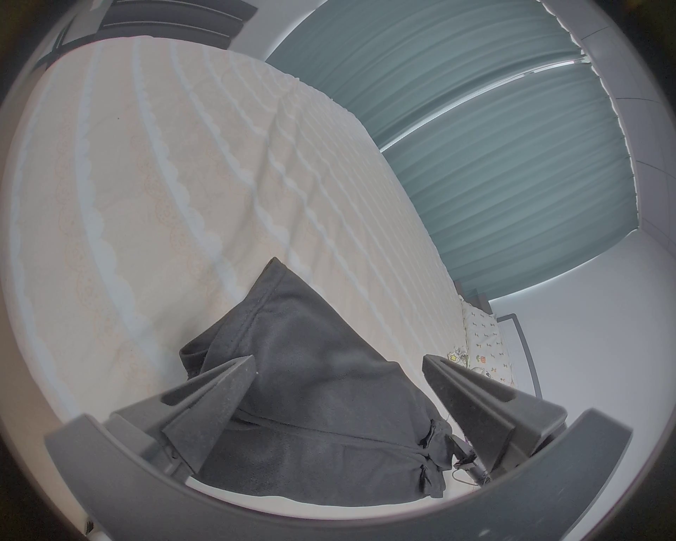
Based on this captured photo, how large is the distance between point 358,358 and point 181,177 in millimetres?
265

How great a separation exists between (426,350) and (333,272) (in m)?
0.352

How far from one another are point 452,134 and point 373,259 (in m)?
1.458

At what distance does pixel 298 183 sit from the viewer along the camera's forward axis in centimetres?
25.9

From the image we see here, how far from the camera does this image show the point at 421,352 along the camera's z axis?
39.5cm

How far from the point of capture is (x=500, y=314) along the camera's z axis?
136.6 centimetres

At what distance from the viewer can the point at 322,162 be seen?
0.349m

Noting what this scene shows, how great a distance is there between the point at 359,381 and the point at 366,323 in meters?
0.094

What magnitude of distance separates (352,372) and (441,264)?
3.891 ft

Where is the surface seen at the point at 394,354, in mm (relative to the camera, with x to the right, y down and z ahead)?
(100, 147, 297)

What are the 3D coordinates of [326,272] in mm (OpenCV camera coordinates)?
(-14, 2, 241)

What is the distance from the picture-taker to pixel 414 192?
4.617 ft

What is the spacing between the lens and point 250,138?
208 mm

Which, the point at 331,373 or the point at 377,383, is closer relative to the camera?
the point at 331,373

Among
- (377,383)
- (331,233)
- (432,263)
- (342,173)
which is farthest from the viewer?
(432,263)

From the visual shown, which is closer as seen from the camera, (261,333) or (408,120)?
(261,333)

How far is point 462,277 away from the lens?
1631mm

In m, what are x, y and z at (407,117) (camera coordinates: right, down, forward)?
(0.543, -1.184, 1.103)

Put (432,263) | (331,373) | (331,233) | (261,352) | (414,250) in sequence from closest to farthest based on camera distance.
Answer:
(261,352), (331,373), (331,233), (414,250), (432,263)

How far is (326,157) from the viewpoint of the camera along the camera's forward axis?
1.241 feet

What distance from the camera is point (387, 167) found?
0.996 metres

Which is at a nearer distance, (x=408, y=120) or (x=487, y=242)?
(x=408, y=120)

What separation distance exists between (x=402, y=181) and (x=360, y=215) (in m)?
1.290
